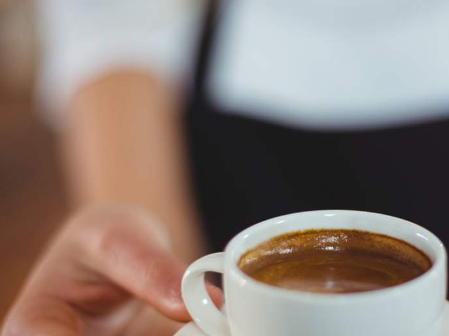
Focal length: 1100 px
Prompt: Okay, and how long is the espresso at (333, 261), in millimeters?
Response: It's 81 mm long.

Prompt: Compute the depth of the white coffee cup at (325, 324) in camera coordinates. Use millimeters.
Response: Looks like 415 mm.

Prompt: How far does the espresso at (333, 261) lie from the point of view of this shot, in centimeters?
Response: Maybe 47.2 cm.

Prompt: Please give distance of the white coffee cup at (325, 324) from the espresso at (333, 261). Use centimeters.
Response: Roughly 6.2 cm.

